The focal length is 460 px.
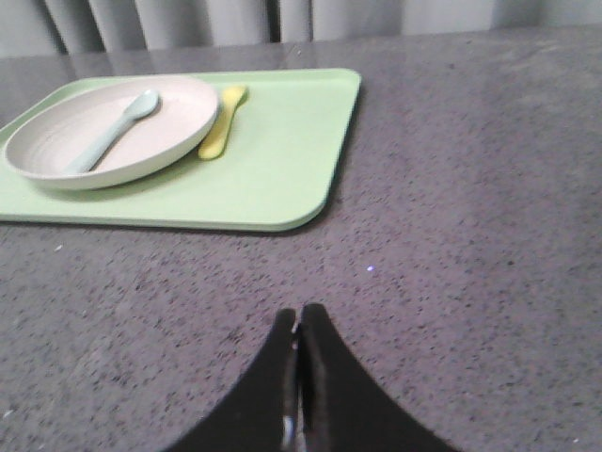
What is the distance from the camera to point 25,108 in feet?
1.871

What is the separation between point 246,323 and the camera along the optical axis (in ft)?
0.880

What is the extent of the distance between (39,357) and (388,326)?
199mm

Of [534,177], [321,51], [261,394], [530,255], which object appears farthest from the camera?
[321,51]

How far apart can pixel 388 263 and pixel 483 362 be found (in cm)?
8.2

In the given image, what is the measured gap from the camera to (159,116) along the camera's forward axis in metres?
0.493

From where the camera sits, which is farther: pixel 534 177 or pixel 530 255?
pixel 534 177

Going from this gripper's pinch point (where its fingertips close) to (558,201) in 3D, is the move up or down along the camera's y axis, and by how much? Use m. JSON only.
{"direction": "up", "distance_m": 0.041}

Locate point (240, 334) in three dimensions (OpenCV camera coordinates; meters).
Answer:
(-0.033, 0.068, 0.262)

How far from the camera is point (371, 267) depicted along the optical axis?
0.953 feet

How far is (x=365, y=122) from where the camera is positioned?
0.442 m

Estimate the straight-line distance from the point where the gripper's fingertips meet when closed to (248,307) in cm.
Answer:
16.6

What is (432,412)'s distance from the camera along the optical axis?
8.43 inches

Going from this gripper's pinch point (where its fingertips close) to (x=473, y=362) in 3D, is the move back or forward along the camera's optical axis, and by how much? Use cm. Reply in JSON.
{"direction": "forward", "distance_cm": 11.5}

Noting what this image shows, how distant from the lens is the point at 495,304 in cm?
25.7

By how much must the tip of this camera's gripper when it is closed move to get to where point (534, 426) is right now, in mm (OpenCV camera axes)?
(100, 60, 87)

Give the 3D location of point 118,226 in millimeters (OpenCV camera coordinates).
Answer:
(-138, 9, 359)

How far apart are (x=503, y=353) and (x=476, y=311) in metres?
0.028

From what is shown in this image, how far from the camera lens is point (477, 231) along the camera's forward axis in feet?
1.000

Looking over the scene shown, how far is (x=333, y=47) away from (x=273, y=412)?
1.989ft

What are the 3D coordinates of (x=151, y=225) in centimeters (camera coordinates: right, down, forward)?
(-10.9, 0.8, 34.7)

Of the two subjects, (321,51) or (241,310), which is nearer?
(241,310)

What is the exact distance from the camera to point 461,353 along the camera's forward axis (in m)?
0.236

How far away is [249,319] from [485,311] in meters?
0.132

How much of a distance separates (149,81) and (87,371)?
0.365 metres

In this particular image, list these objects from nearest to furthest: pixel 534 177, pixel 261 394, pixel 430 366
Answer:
1. pixel 261 394
2. pixel 430 366
3. pixel 534 177

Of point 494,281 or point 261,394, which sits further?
point 494,281
